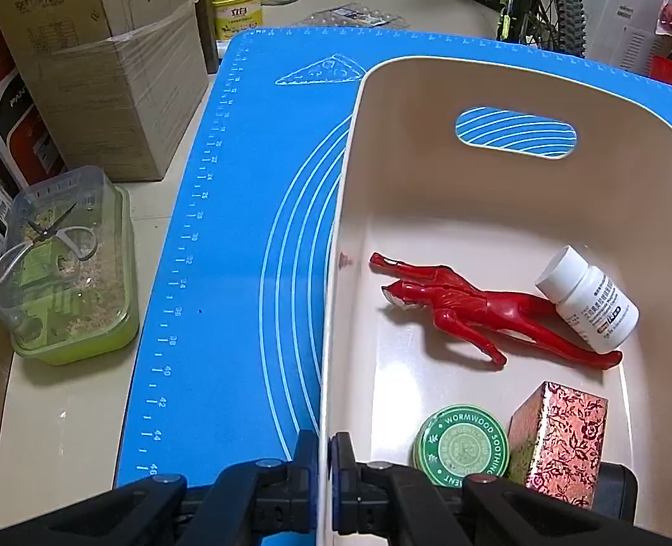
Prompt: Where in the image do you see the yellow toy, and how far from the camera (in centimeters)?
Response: I can't tell, because I don't see any yellow toy.

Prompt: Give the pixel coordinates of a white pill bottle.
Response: column 587, row 299

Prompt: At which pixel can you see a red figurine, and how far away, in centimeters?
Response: column 477, row 309, 26.2 cm

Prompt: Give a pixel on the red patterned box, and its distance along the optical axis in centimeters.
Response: column 563, row 434, 18.8 cm

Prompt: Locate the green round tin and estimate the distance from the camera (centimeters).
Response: column 462, row 444, 21.9 cm

